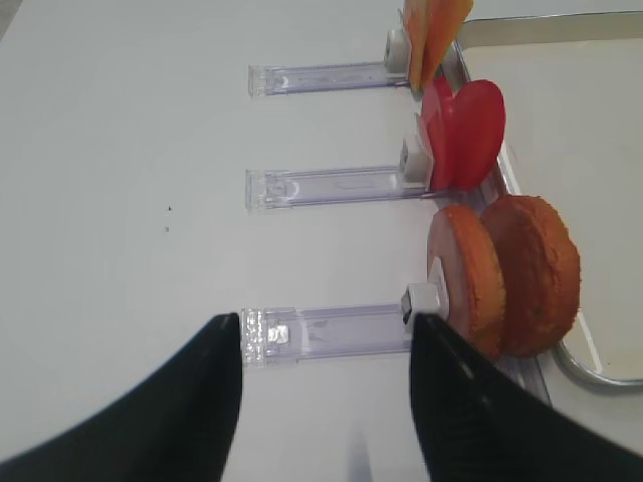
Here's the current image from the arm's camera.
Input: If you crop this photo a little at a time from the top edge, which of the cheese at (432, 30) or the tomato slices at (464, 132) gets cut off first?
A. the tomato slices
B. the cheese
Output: B
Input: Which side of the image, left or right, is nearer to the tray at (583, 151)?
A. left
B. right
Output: B
